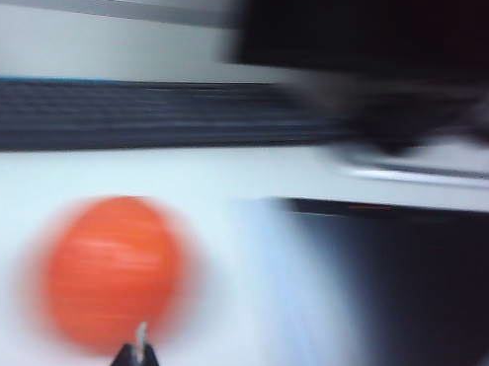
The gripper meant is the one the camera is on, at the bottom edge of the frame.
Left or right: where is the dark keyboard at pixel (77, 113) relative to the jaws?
The answer is left.
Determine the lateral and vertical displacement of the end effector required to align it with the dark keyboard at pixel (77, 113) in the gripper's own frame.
It's 88 millimeters left and 62 millimeters down in the gripper's frame.
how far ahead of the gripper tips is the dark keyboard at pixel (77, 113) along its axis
Approx. 312 millimeters.
